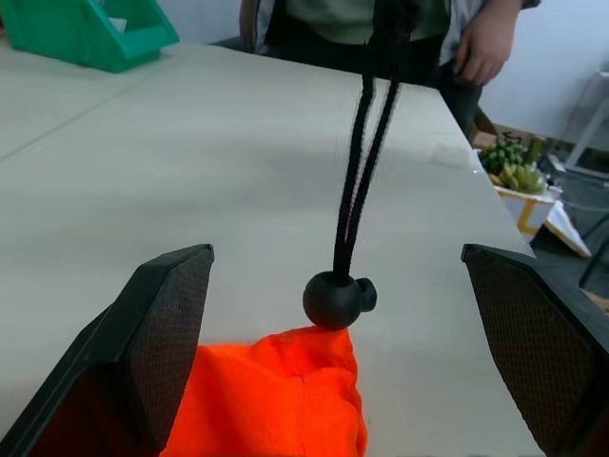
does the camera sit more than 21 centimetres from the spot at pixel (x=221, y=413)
No.

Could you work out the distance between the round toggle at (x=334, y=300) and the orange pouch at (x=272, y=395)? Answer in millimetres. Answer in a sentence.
A string stretched from the round toggle at (x=334, y=300) to the orange pouch at (x=272, y=395) would measure 32 millimetres.

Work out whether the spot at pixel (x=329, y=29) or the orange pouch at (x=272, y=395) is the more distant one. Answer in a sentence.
Depth comparison of the spot at pixel (x=329, y=29) and the orange pouch at (x=272, y=395): the farther is the spot at pixel (x=329, y=29).

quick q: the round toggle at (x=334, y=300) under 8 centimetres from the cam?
No.

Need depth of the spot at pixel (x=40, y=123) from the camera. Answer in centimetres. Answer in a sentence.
The depth of the spot at pixel (x=40, y=123) is 31.7 centimetres.

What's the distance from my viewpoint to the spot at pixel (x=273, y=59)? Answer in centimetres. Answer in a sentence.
Looking through the camera, the spot at pixel (x=273, y=59) is about 73.2 centimetres away.

